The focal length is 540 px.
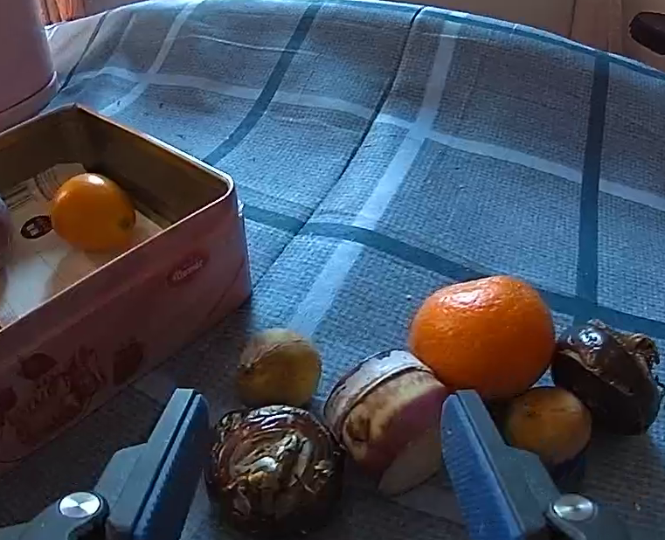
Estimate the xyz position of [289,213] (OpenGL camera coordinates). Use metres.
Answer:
(-0.021, 0.027, -0.257)

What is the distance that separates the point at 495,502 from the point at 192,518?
0.315 ft

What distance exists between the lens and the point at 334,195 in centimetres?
26.5

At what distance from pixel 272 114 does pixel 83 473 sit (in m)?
0.242

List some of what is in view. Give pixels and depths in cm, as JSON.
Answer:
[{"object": "apple wedge", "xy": [391, 421], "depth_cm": 13.6}, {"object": "dark brown fruit", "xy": [273, 469], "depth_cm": 12.8}, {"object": "pink tin", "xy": [37, 395], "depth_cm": 14.6}, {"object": "blue checked cloth", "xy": [404, 150], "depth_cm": 28.5}, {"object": "yellowish fruit", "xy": [279, 364], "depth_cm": 16.1}]

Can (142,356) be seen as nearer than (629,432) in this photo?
No

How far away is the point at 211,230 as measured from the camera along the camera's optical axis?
0.590 feet

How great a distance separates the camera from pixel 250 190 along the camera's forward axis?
0.273 meters

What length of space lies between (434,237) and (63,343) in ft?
0.529

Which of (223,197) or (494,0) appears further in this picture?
(494,0)

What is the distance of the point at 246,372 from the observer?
162mm

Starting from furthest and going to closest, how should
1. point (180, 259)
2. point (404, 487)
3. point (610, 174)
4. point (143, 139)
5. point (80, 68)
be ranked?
point (80, 68) → point (610, 174) → point (143, 139) → point (180, 259) → point (404, 487)

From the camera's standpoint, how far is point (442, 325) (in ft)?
0.525

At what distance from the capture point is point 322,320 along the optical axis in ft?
0.656

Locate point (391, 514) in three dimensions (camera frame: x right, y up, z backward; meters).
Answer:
(0.017, -0.071, -0.143)

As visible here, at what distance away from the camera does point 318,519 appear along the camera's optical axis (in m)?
0.133

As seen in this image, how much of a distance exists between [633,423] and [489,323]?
0.058 m

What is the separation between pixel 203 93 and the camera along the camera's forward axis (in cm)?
34.5
